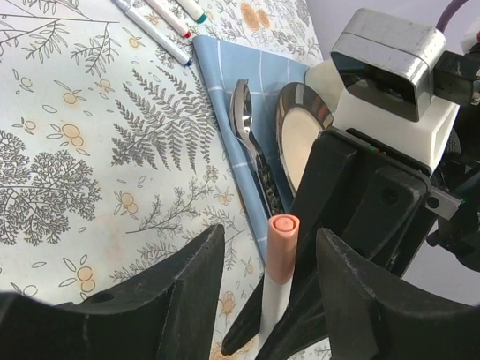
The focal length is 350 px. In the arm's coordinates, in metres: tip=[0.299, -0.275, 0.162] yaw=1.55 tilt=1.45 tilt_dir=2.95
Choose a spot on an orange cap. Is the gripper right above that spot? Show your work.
Orange cap: at (282, 227)
Spot straight below the gripper: (87, 277)
Gap right in the image ≈ -0.013 m (as if seen from straight overhead; perspective puts the point's pixel right of the landing spot)
Gap up in the image ≈ -0.004 m
Image right, in the arm's axes = (cos(yaw), sin(yaw)) = (cos(1.55), sin(1.55)) = (0.021, 1.000)
Image up, in the arm's axes = (-sin(yaw), cos(yaw)) = (-1.000, 0.021)
Move = gap right · image right + gap up · image up = -0.013 · (0.021, 1.000) + (-0.004) · (-1.000, 0.021) = (0.004, -0.013) m
Target = tip + move = (0.299, -0.275) + (0.004, -0.013) = (0.303, -0.288) m
Length of the move = √(0.004² + (-0.013)²) = 0.014 m
Lined up (within 0.02 m)? 0.014 < 0.02, so yes
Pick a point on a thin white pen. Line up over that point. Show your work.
Thin white pen: at (135, 17)
Spot straight below the gripper: (87, 277)
Gap right in the image ≈ -0.025 m (as if seen from straight overhead; perspective puts the point's pixel right of the landing spot)
Gap up in the image ≈ 0.218 m
Image right, in the arm's axes = (cos(yaw), sin(yaw)) = (cos(1.55), sin(1.55)) = (0.021, 1.000)
Image up, in the arm's axes = (-sin(yaw), cos(yaw)) = (-1.000, 0.021)
Move = gap right · image right + gap up · image up = -0.025 · (0.021, 1.000) + 0.218 · (-1.000, 0.021) = (-0.219, -0.020) m
Target = tip + move = (0.299, -0.275) + (-0.219, -0.020) = (0.080, -0.295) m
Length of the move = √((-0.219)² + (-0.020)²) = 0.220 m
Already lined up (within 0.02 m)? 0.220 ≥ 0.02, so no
